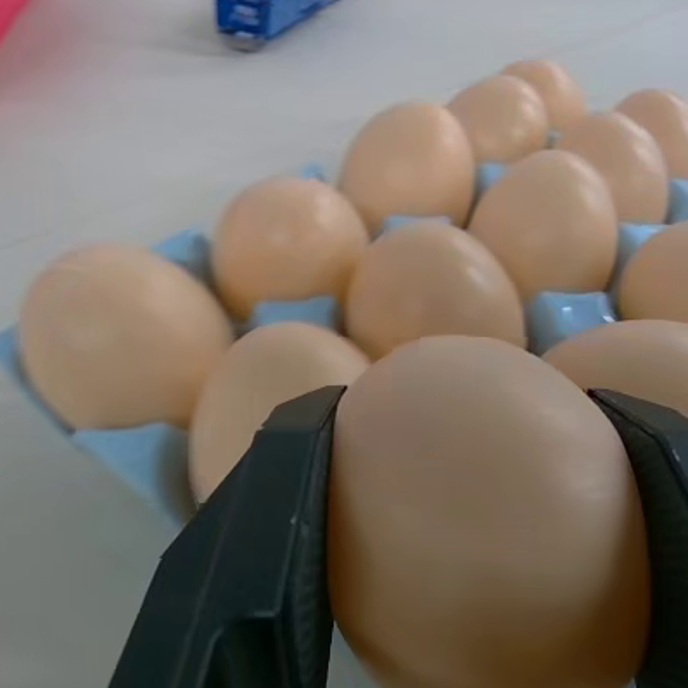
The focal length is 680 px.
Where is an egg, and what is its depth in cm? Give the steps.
Pixel: (121, 334)
Edges: (69, 426), (160, 259)
Apparent size = sqrt((160 - 69)**2 + (426 - 259)**2) = 190 px
Real size ~ 3.8 cm
Distance = focal length * real size / apparent size = 680 * 3.8 / 190 = 13.6 cm
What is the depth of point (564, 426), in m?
0.08
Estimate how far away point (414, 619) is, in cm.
7.2
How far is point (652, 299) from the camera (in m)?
0.16
